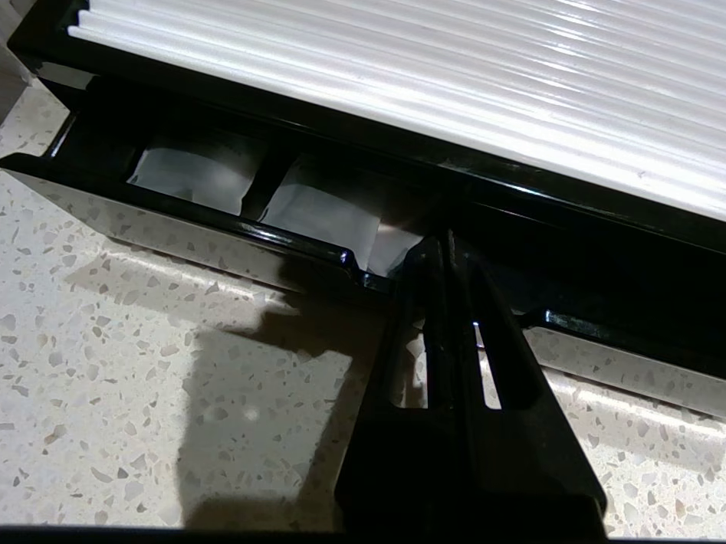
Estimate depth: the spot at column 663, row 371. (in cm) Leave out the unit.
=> 11.2
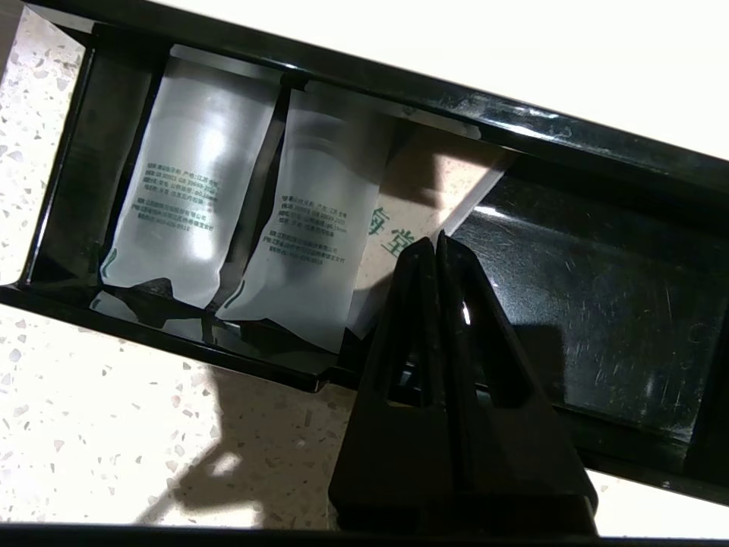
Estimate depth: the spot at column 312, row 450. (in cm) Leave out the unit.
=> 17.3
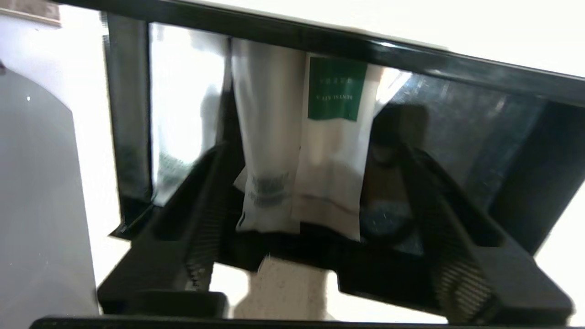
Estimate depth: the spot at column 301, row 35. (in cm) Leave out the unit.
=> 11.5
